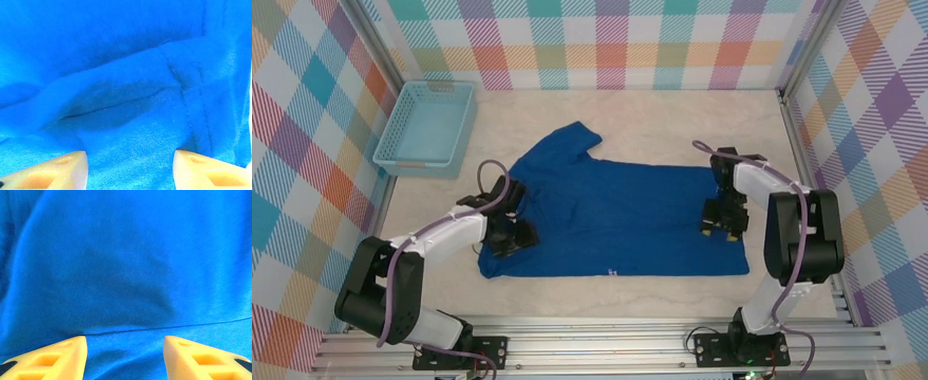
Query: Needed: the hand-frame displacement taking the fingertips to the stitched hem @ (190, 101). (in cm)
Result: Right: 2.7cm, then up: 2.9cm, then forward: 0.7cm
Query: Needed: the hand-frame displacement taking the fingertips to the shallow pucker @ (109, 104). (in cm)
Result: Left: 0.9cm, then up: 2.8cm, then forward: 0.5cm
